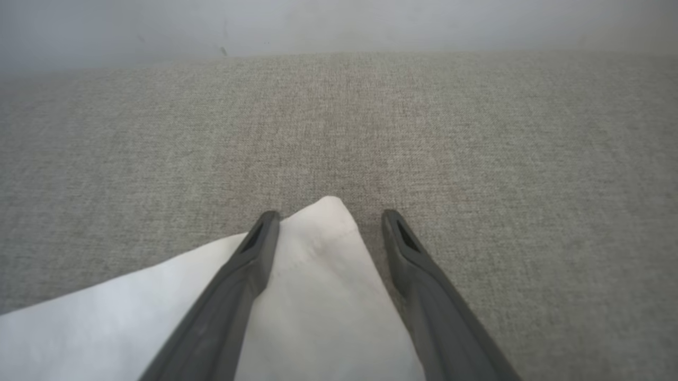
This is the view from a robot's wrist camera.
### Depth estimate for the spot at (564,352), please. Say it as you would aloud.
Ninety-four millimetres

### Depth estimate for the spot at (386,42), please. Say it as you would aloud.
Two hundred thirty-three millimetres

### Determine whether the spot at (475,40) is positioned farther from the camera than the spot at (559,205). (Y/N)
Y

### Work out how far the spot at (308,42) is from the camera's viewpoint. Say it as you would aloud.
Two hundred thirty-nine millimetres

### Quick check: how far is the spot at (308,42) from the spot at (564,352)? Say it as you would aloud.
Two hundred seventy millimetres

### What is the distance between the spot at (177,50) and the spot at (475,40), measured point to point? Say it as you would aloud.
Two hundred eighty-five millimetres

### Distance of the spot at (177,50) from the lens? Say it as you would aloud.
Two hundred forty-nine millimetres

